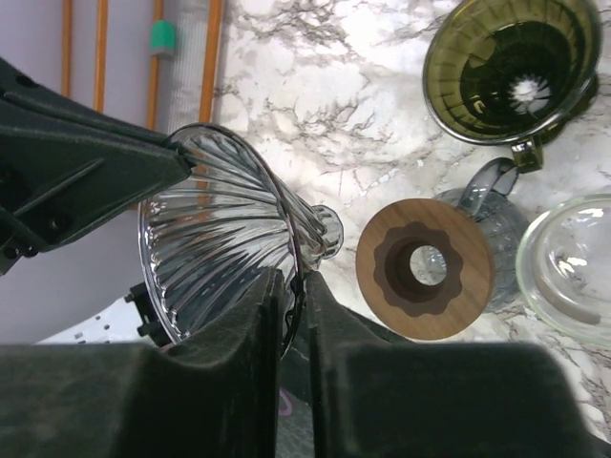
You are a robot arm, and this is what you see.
To fit around the brown disc, the fingers should spread 9.8 centimeters.
The distance from the camera to the brown disc is 26.2 centimeters.
